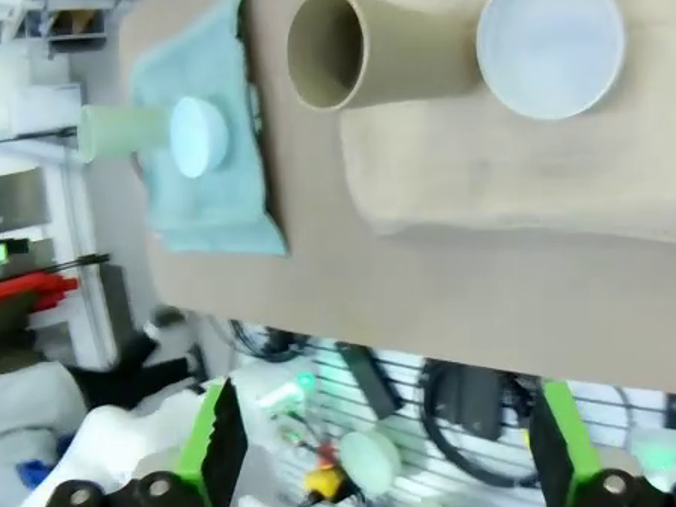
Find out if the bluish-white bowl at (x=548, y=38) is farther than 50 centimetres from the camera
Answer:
No
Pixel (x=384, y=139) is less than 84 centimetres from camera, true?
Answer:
Yes
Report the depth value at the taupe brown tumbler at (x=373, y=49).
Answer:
33.0 centimetres
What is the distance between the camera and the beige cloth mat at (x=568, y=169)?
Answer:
40.1 centimetres
